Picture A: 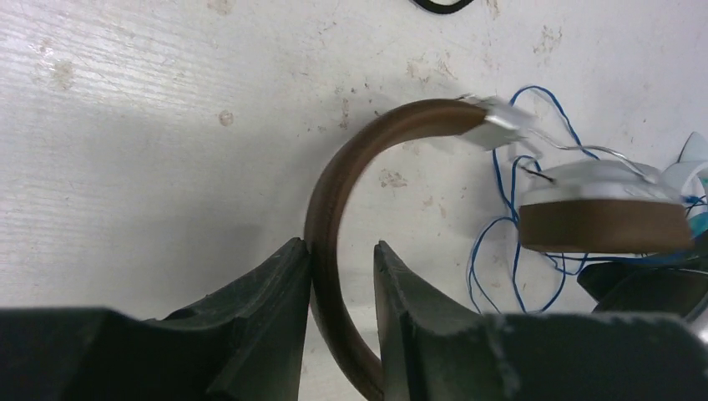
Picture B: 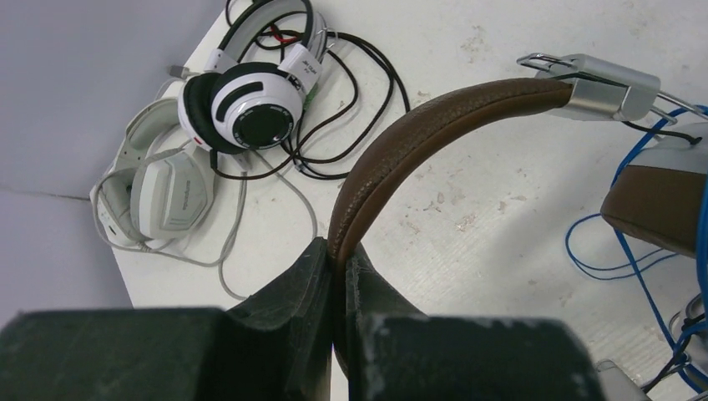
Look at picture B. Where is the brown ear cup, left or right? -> right
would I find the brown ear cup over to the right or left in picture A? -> right
